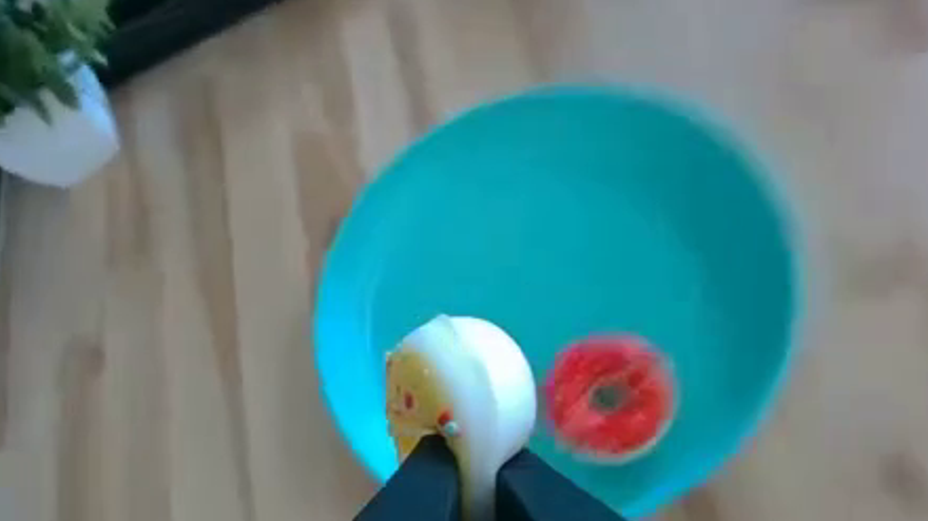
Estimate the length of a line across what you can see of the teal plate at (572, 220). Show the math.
Actual size: about 19.9 cm
Opposite edges: (325, 257), (794, 329)
Apparent size = sqrt((794 - 325)^2 + (329 - 257)^2) = 474 px
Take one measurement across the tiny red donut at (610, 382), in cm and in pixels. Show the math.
Actual size: about 4.9 cm
Opposite edges: (610, 336), (610, 460)
Apparent size = 460 - 336 = 124 px
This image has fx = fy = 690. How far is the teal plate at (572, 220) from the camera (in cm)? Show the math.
Distance from the camera = focal length * actual size / apparent size = 690 * 19.9 / 474 = 29.0 cm
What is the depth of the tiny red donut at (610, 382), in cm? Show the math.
Distance from the camera = focal length * actual size / apparent size = 690 * 4.9 / 124 = 27.3 cm
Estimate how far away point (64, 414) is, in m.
0.39
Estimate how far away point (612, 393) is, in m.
0.26
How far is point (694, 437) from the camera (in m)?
0.25
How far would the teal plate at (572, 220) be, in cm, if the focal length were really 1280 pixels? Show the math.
Distance from the camera = focal length * actual size / apparent size = 1280 * 19.9 / 474 = 53.7 cm
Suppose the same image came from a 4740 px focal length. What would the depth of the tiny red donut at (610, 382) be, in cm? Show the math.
Distance from the camera = focal length * actual size / apparent size = 4740 * 4.9 / 124 = 187.3 cm
